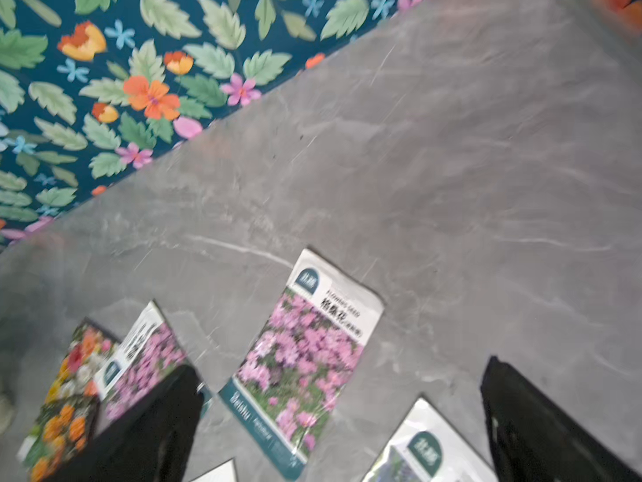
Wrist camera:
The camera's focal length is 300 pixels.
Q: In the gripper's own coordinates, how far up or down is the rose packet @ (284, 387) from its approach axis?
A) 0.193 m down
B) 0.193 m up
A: A
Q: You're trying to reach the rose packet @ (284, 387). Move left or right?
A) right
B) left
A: B
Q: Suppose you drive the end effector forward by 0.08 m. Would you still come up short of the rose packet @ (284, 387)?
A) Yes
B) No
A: A
